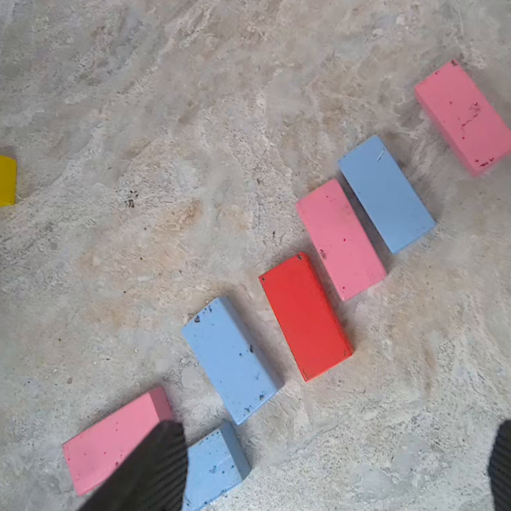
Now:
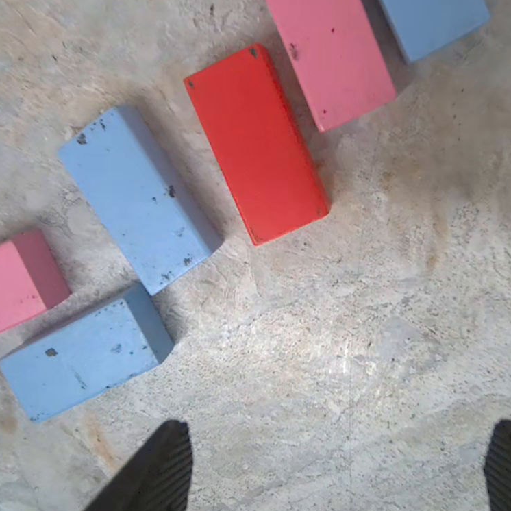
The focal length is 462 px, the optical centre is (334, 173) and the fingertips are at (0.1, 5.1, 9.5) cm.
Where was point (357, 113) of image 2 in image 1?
[365, 287]
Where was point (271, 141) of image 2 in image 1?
[313, 310]
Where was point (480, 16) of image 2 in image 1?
[429, 224]
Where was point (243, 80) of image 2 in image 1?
[294, 274]
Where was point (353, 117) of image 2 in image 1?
[363, 290]
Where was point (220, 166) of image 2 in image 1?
[282, 330]
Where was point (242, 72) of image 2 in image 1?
[293, 269]
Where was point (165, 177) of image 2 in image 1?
[247, 340]
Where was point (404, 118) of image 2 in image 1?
[396, 288]
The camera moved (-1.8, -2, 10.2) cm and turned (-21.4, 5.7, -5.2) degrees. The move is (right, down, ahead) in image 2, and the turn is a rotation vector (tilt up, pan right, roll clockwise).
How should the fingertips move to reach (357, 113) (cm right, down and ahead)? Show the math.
Match in image 1: (365, 287)
Lens distortion: small
Corrected for the turn = (365, 287) rotated by (21.4, -5.7, 5.2) degrees = (316, 112)
Parallax in x = 316 - 357 = -41 px
Pixels from centre = 316 - 334 = -18 px
Depth = (focal length * move right - pixels from centre * move ahead) / parallax = (462 * (-1.8) - (-18) * 10.2) / (-41) = (-831.6 - (-183.6)) / (-41) = -648 / (-41) = 15.8 cm
Right of the camera ~ 0.8 cm
Down from the camera ~ -1.9 cm
Offset = (right, down, depth) - fingertips = (0.8, -1.9, 15.8) - (0.1, 5.1, 9.5) = (0.7, -7.0, 6.3) cm
Between the fingers? no
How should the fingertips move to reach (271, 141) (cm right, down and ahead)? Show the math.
Match in image 1: (313, 310)
Lens distortion: small, but non-square pixels can throw off triangulation
Depth by eye ~ 16.1 cm
Right of the camera = (x - centre x) * depth / focal length = (271 - 334) * 16.1 / 462 = -2.2 cm
Down from the camera = (y - centre y) * depth / focal length = (141 - 173) * 16.1 / 462 = -1.1 cm
Offset = (right, down, depth) - fingertips = (-2.2, -1.1, 16.1) - (0.1, 5.1, 9.5) = (-2.3, -6.2, 6.6) cm
Between the fingers? no
